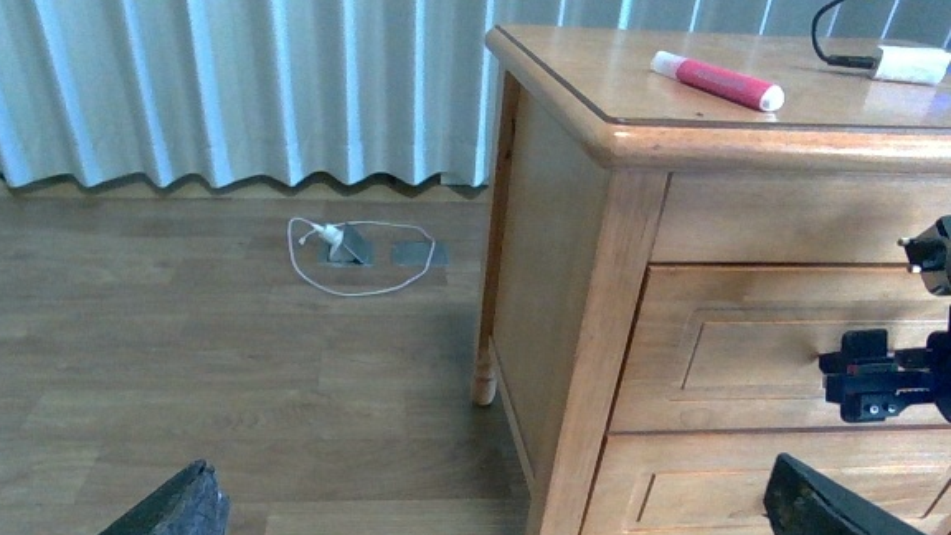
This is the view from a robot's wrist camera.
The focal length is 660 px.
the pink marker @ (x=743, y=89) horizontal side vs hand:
Right.
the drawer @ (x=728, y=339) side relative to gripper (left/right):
Right.
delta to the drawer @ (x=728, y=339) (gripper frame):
Right 8.4 inches / down 6.4 inches / forward 13.4 inches.
